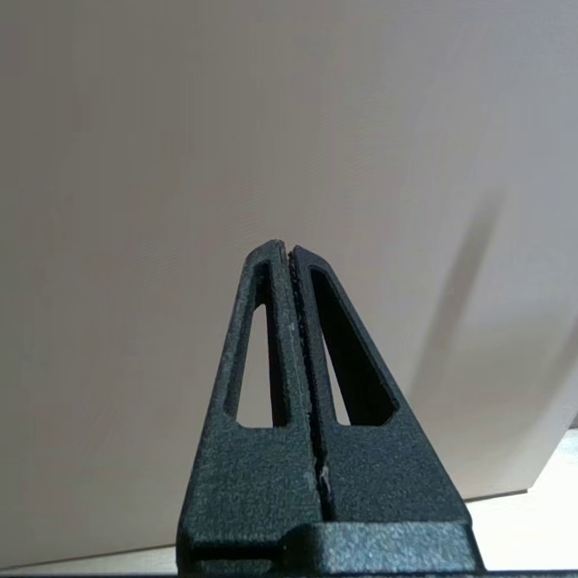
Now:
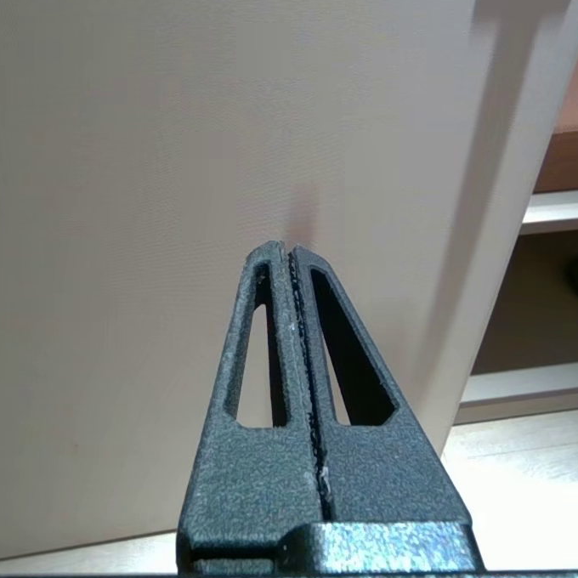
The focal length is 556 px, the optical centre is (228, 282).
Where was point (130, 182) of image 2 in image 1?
[336, 175]
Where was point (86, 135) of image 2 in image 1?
[307, 126]
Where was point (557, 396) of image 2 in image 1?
out of view
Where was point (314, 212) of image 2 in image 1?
[499, 211]
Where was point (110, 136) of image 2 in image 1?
[330, 128]
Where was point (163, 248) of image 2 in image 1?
[350, 243]
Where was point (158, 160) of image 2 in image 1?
[369, 154]
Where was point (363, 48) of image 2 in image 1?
out of view
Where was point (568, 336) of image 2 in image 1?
out of view
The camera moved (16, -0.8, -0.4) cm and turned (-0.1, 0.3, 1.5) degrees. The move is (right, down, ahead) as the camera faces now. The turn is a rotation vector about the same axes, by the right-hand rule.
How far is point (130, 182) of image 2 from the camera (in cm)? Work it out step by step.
In image 1: (336, 175)
Lens distortion: small
With the camera's turn undone = (336, 175) rotated by (0.1, -0.3, -1.5) degrees = (330, 171)
Disparity in x = 330 - 130 = 200 px
Pixels from centre = 330 - 228 = 102 px
Depth = (focal length × move right - pixels from centre × move ahead) / disparity = (556 × 16 - 102 × (-0.4)) / 200 = (8896 - (-40.8)) / 200 = 8936.8 / 200 = 44.7 cm
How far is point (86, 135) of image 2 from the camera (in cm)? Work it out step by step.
In image 1: (307, 126)
Lens distortion: small
With the camera's turn undone = (307, 126) rotated by (0.1, -0.3, -1.5) degrees = (300, 123)
Disparity in x = 300 - 86 = 214 px
Pixels from centre = 300 - 228 = 72 px
Depth = (focal length × move right - pixels from centre × move ahead) / disparity = (556 × 16 - 72 × (-0.4)) / 214 = (8896 - (-28.8)) / 214 = 8924.8 / 214 = 41.7 cm
